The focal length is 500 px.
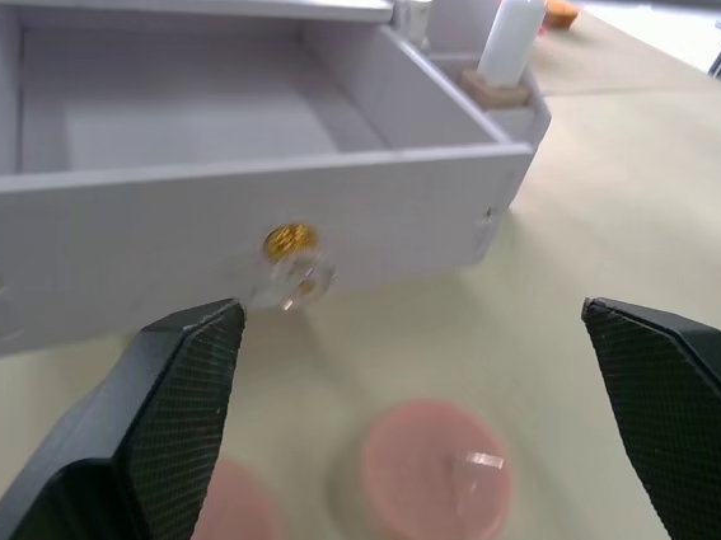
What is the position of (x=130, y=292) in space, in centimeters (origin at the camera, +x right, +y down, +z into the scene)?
(-5.9, 0.6, 13.0)

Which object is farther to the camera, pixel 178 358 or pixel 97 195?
pixel 97 195

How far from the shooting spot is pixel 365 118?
22.7cm

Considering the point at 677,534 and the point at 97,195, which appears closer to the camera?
the point at 677,534

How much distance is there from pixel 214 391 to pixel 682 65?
0.749m

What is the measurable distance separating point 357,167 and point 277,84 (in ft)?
0.395

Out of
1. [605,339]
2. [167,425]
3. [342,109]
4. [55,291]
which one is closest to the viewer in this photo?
[167,425]

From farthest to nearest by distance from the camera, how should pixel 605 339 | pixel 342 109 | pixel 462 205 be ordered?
pixel 342 109 → pixel 462 205 → pixel 605 339

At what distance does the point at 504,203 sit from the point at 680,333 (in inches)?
4.04

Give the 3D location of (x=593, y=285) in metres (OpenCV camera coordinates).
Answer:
(0.131, 0.008, 0.279)

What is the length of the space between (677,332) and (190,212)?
102 millimetres

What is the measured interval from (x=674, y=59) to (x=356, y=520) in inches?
28.26

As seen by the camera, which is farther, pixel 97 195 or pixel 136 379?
pixel 97 195

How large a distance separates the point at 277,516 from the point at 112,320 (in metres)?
0.083

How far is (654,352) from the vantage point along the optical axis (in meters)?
0.077

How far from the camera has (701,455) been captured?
66 millimetres

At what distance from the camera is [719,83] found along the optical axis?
0.600m

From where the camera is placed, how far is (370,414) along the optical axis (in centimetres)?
19.6

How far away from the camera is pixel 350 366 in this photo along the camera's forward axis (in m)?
0.212

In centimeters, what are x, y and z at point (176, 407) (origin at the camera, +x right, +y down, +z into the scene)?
(-2.5, 1.8, 6.8)

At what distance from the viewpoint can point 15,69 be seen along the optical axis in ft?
0.600

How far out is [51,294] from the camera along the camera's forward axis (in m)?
0.121

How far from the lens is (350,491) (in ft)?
0.569
